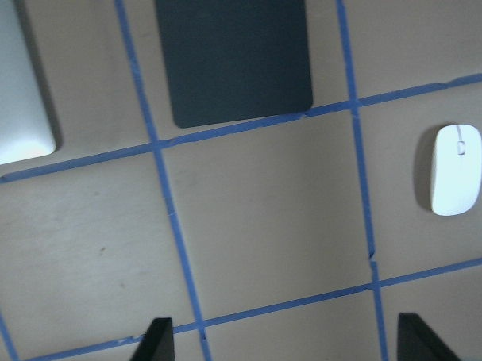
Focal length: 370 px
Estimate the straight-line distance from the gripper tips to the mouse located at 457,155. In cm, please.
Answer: ~37.1 cm
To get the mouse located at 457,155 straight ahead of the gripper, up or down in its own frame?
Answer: up
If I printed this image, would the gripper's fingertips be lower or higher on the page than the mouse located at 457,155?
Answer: lower
